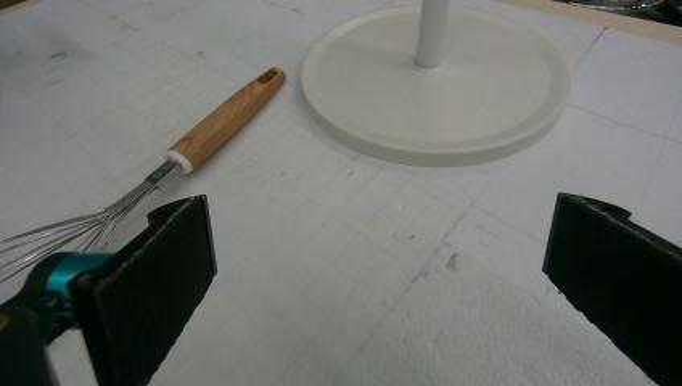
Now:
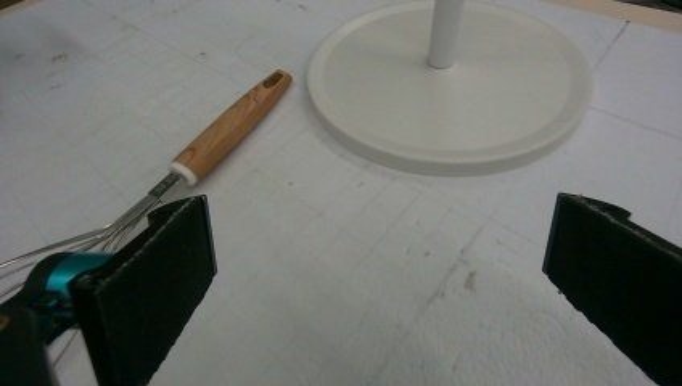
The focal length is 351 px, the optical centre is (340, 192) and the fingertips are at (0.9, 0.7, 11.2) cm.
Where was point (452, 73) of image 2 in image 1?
[439, 71]
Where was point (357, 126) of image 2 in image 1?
[348, 119]
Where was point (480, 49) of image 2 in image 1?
[465, 50]
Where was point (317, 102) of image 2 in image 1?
[310, 97]
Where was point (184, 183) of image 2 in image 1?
[180, 171]
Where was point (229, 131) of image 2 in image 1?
[224, 122]
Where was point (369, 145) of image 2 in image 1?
[358, 137]
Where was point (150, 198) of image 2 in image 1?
[146, 184]
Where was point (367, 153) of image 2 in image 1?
[357, 145]
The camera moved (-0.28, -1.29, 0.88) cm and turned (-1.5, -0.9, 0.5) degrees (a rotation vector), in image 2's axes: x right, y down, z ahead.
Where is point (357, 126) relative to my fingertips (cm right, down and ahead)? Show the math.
Match in image 1: (348, 119)
Lens distortion: small
Corrected for the turn = (348, 119) rotated by (1.5, 0.9, -0.5) degrees = (353, 109)
Parallax in y = 109 - 126 = -17 px
Pixels from centre = 109 - 192 = -83 px
Depth = (focal length * move down - pixels from centre * move ahead) / parallax = (351 * (-1.29) - (-83) * 0.88) / (-17) = (-452.79 - (-73.04)) / (-17) = -379.75 / (-17) = 22.3 cm
Right of the camera = (x - centre x) * depth / focal length = (357 - 340) * 22.3 / 351 = 1.1 cm
Down from the camera = (y - centre y) * depth / focal length = (126 - 192) * 22.3 / 351 = -4.2 cm
From the fingertips = (right, down, depth) - fingertips = (1.1, -4.2, 22.3) - (0.9, 0.7, 11.2) = (0.2, -4.9, 11.1) cm
Would the fingertips close on that exact spot? no
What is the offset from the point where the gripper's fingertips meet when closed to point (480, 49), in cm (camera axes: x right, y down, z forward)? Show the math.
Match in image 1: (465, 50)
Lens distortion: small
Corrected for the turn = (465, 50) rotated by (1.5, 0.9, -0.5) degrees = (471, 37)
Parallax in y = 37 - 49 = -12 px
Pixels from centre = 37 - 192 = -155 px
Depth = (focal length * move down - pixels from centre * move ahead) / parallax = (351 * (-1.29) - (-155) * 0.88) / (-12) = (-452.79 - (-136.4)) / (-12) = -316.39 / (-12) = 26.4 cm
Right of the camera: about 10.6 cm
Down from the camera: about -10.9 cm
From the fingertips = (right, down, depth) - fingertips = (10.6, -10.9, 26.4) - (0.9, 0.7, 11.2) = (9.7, -11.6, 15.2) cm
Would the fingertips close on that exact spot? no
